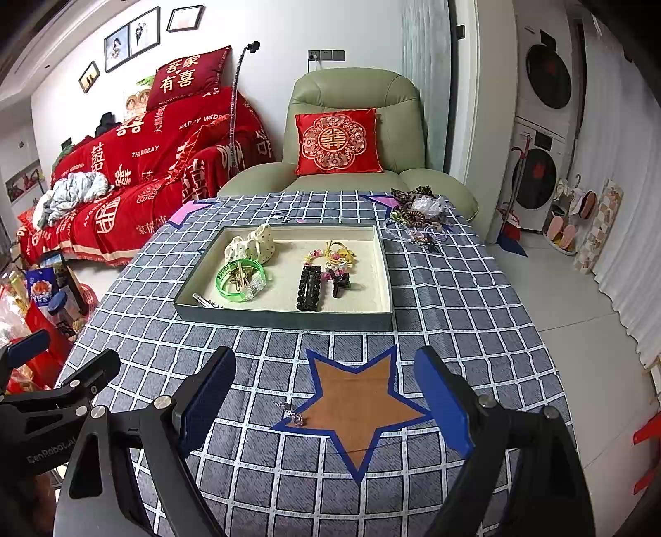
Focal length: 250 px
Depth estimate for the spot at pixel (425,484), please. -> about 165 mm
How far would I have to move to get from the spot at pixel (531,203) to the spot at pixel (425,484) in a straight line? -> about 2012 mm
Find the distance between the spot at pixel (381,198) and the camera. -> about 613 mm
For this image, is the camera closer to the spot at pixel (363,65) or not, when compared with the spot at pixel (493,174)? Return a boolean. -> false
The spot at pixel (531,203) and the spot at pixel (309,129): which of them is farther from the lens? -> the spot at pixel (531,203)
